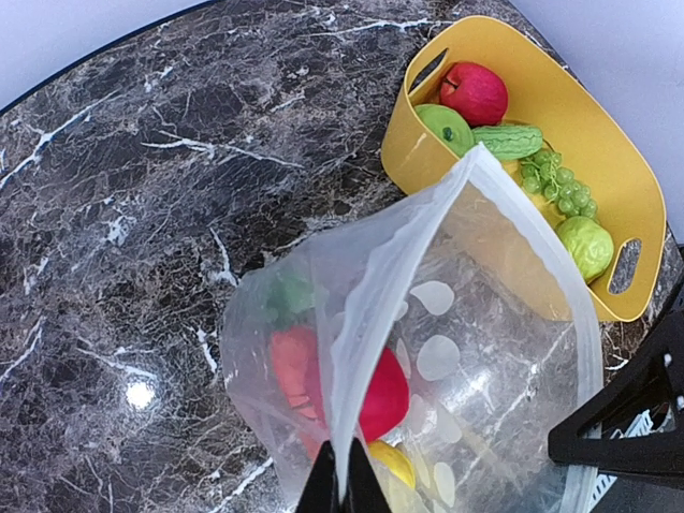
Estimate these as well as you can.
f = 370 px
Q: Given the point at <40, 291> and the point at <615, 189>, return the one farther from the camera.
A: point at <615, 189>
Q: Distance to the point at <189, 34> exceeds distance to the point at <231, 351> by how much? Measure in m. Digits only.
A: 0.080
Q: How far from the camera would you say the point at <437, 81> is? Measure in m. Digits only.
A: 0.376
